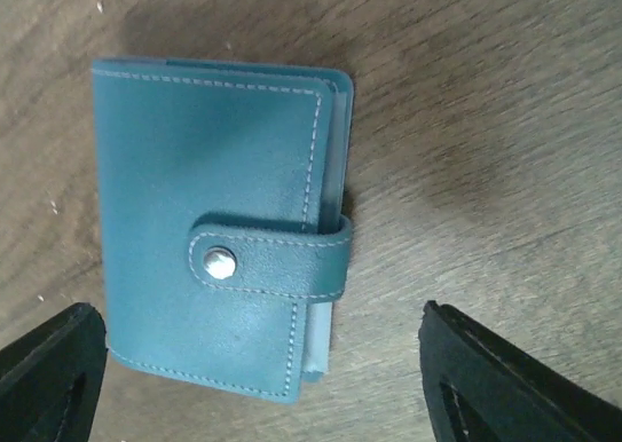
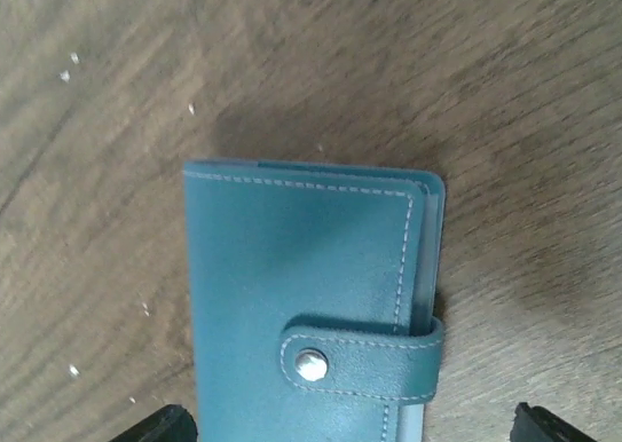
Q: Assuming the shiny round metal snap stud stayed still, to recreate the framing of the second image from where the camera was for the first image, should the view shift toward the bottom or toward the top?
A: toward the top
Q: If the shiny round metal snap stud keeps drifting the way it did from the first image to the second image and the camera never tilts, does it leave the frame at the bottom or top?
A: bottom
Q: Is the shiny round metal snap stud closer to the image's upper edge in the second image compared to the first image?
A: no
